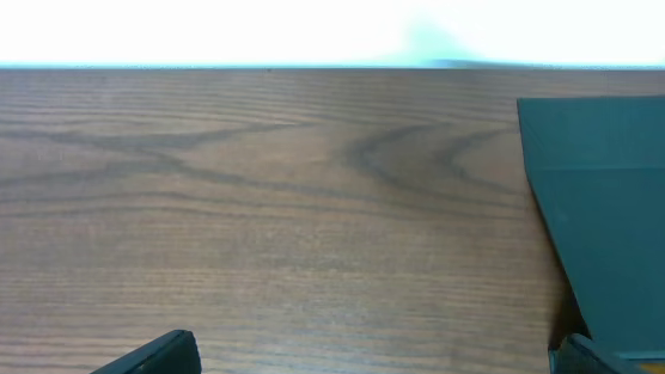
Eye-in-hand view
Give me the side offset to the lid at (642,190), measured from the fingertips. (Unit: centimetres) Count left as positive.
Answer: -24.6
From the camera, how far is the lid at (642,190) (centimetres)?
Answer: 35.4
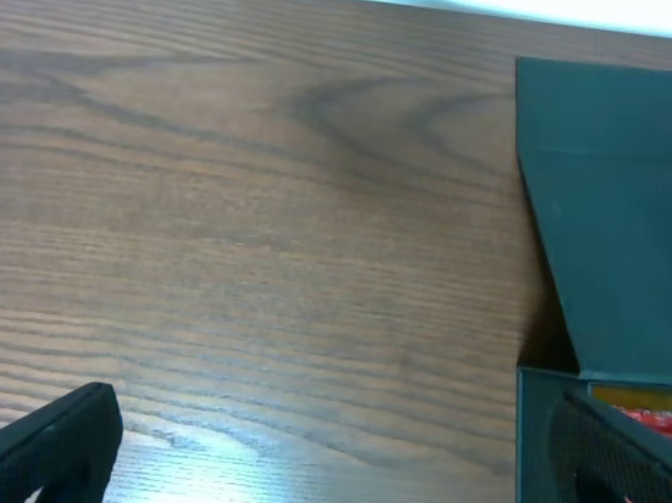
Give me the side offset to the lid at (661,203), measured from the fingertips. (Unit: centimetres) Positive means left.
Answer: -24.1
From the camera, how far is the lid at (661,203) (centimetres)?
Answer: 33.8
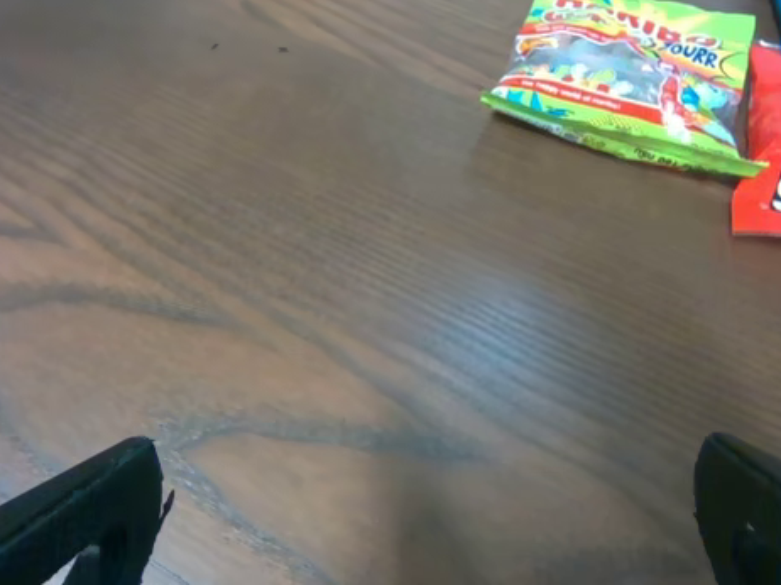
Give me the side offset to the Haribo packet at (624,76), measured from the fingertips. (Unit: centimetres) Count left as positive.
Answer: -10.9
From the camera, how far is the Haribo packet at (624,76) (centimetres)?
Answer: 29.4
